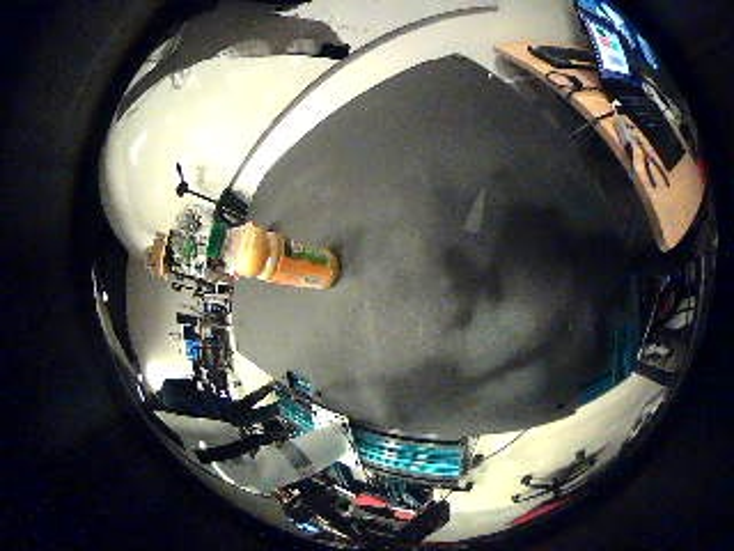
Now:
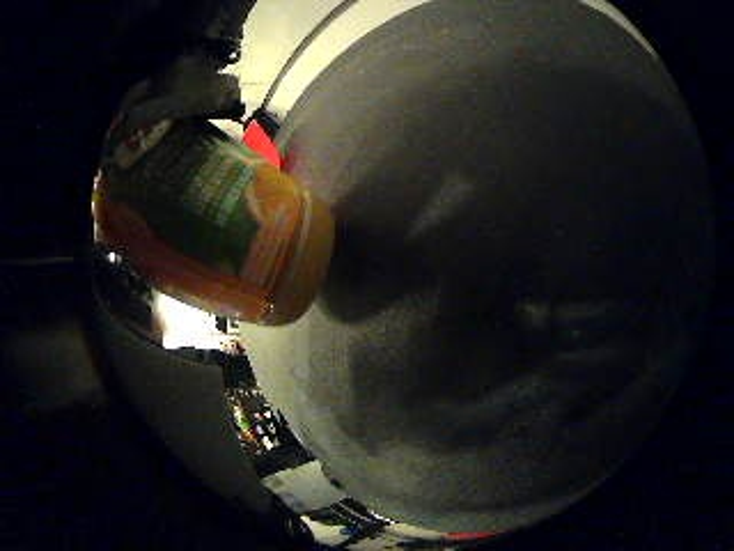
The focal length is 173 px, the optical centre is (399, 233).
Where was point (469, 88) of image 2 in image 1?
[332, 224]
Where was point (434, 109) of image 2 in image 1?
[325, 232]
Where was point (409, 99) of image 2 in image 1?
[320, 226]
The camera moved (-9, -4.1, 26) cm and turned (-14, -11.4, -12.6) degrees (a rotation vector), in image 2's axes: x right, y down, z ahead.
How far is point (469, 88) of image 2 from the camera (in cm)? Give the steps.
Same point in image 1: (332, 224)
Lens distortion: too large to triangulate
Depth ≈ 7.5 cm
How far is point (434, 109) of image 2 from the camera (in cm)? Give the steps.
Same point in image 1: (325, 232)
Lens distortion: too large to triangulate
Depth ≈ 8.5 cm
